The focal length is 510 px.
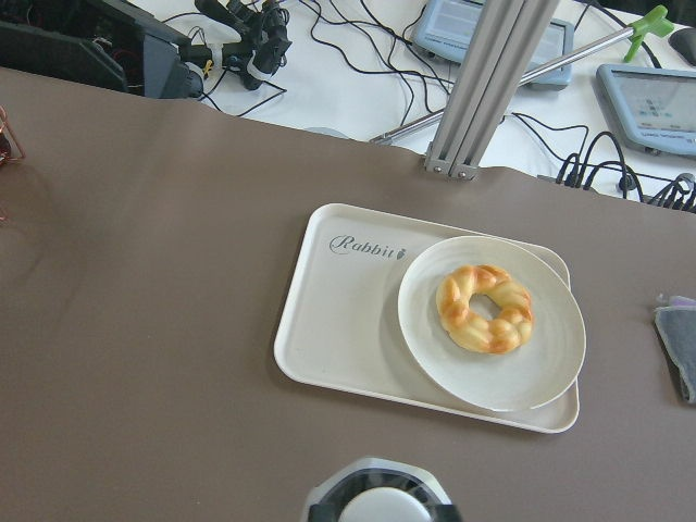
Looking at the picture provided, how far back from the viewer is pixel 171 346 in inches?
19.31

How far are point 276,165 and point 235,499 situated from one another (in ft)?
1.25

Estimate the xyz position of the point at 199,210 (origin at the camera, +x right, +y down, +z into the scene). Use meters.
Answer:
(-0.171, -0.061, 0.580)

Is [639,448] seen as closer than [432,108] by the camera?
Yes

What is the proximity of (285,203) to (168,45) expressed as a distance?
0.30 metres

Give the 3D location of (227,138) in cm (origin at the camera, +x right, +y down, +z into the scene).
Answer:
(-15.4, -16.0, 64.6)

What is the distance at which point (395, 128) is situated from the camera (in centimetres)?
85.3

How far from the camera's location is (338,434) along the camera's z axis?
1.529 ft

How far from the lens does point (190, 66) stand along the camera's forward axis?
2.670 feet

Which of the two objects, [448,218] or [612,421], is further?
[448,218]

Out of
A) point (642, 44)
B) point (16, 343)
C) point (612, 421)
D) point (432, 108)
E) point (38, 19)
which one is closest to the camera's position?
point (16, 343)

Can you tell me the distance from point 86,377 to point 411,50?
2.666ft

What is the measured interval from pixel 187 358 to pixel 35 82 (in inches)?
17.75

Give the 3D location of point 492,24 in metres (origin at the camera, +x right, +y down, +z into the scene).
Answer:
(0.140, -0.233, 0.492)

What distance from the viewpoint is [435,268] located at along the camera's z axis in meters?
0.57

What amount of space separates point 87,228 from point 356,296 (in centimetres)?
30.1

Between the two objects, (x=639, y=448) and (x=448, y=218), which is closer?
(x=639, y=448)

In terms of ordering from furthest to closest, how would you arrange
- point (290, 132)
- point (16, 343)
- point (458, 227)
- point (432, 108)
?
point (432, 108) > point (290, 132) > point (458, 227) > point (16, 343)

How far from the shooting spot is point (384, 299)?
1.796ft

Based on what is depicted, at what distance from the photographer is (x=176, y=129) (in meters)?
0.64

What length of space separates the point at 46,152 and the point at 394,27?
0.70 m

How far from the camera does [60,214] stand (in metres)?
0.56

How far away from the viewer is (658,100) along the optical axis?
3.077 ft
